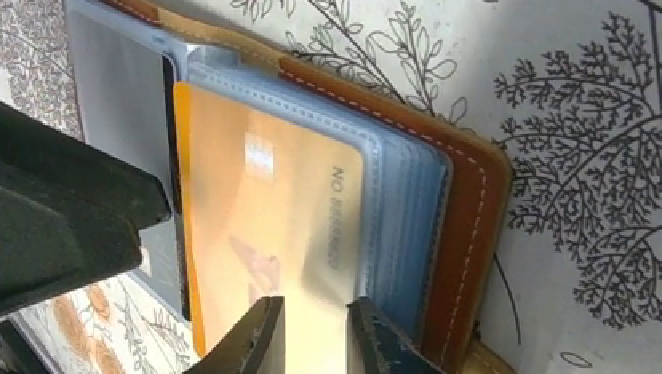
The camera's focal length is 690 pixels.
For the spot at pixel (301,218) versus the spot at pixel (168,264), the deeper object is the spot at pixel (168,264).
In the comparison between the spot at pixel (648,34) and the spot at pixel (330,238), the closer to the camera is the spot at pixel (648,34).
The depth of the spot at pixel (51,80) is 10 inches.
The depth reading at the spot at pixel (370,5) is 5 inches.
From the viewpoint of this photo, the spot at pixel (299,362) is 7 inches away.
